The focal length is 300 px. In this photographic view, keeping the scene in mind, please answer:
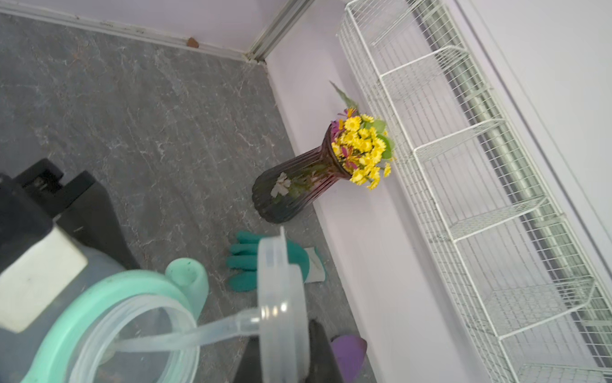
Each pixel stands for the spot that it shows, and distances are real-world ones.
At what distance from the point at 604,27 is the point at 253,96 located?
1.908 feet

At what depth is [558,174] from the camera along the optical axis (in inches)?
17.70

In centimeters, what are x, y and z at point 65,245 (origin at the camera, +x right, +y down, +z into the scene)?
(-9.1, 1.9, 10.9)

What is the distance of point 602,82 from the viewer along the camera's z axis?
16.19 inches

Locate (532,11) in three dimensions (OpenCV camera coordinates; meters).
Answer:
(0.318, -0.239, 0.443)

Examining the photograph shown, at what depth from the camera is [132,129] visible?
0.466 meters

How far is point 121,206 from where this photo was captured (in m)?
0.417

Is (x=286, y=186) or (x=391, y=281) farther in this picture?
(x=391, y=281)

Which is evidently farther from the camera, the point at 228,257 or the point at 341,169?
the point at 228,257

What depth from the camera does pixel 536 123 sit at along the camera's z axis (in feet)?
1.496

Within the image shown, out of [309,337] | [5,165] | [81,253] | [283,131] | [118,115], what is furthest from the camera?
[283,131]

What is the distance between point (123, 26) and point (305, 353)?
64.9 centimetres

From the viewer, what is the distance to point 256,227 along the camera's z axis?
576 millimetres

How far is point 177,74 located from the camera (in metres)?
0.563

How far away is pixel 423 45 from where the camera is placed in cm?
54.1

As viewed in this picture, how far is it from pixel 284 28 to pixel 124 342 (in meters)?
0.726

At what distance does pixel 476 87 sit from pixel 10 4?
0.714 m

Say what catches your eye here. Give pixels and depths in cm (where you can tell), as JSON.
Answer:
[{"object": "weighted straw", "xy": [174, 342], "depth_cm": 11.9}, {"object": "mint ring", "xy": [43, 358]}]
